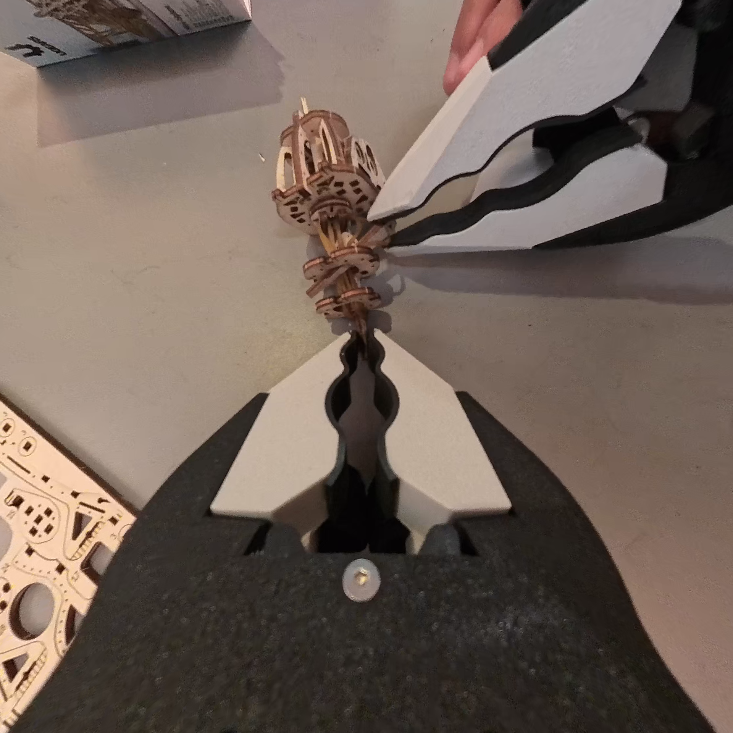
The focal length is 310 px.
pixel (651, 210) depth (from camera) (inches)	4.4
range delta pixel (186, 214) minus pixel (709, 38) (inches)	3.9
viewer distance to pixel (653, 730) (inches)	1.4
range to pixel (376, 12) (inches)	8.3
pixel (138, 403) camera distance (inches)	6.1
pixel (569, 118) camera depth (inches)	3.8
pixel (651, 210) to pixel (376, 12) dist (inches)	9.1
